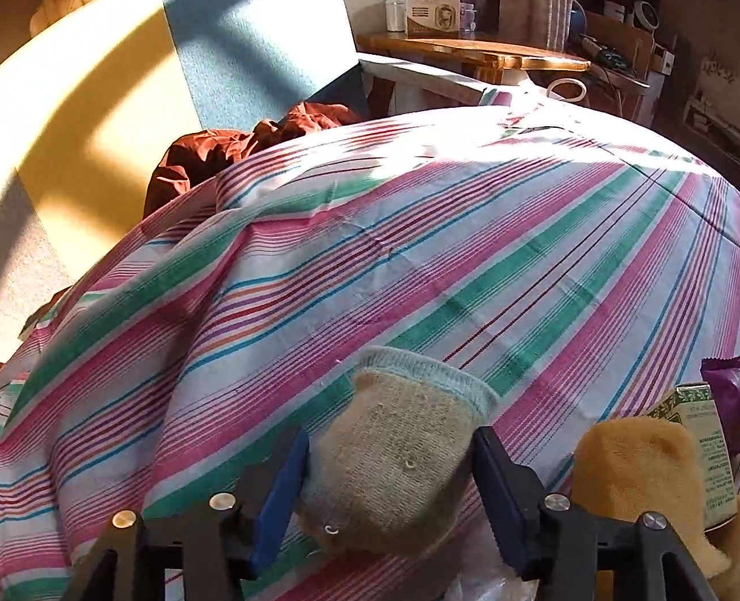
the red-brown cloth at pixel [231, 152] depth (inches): 15.0
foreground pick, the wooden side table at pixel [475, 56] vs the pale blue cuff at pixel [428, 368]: pale blue cuff
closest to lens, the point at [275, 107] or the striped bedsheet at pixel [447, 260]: striped bedsheet at pixel [447, 260]
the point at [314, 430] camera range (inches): 5.8
